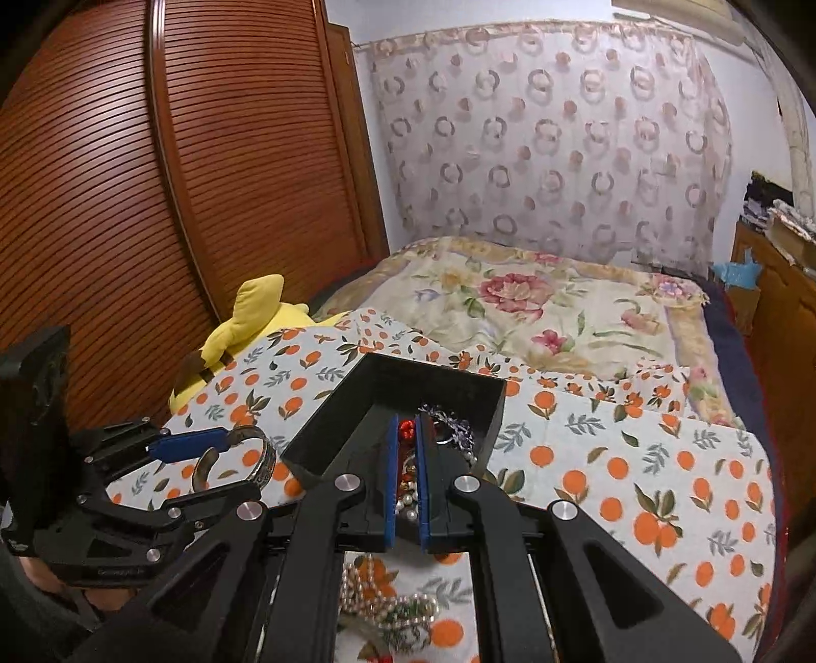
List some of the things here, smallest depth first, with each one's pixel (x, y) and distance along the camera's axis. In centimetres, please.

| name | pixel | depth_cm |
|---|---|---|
| black box | [357, 415] | 28.3 |
| yellow plush toy | [258, 310] | 59.8 |
| floral blanket | [543, 311] | 89.9 |

